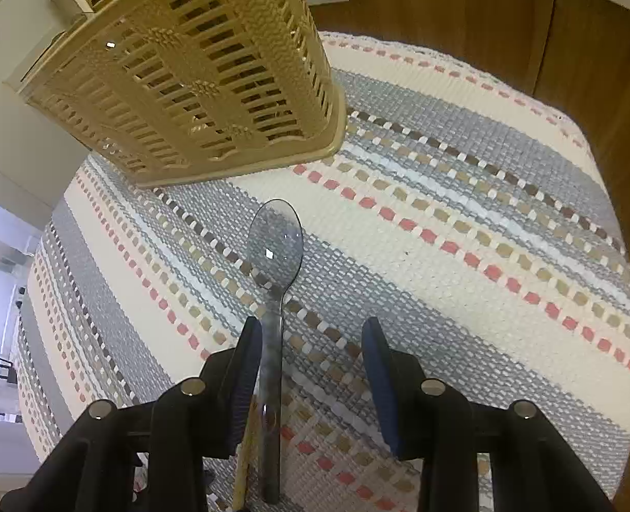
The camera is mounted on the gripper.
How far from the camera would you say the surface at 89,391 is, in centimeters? Estimated at 18.8 centimeters.
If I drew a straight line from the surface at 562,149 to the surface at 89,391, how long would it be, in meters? About 0.388 meters apart.
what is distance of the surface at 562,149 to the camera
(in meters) Roughly 0.153 meters from the viewpoint.
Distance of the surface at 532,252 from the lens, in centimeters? Roughly 14.2 centimeters from the viewpoint.
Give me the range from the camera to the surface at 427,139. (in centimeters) 18.4 centimeters or so.
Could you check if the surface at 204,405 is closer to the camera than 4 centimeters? nope
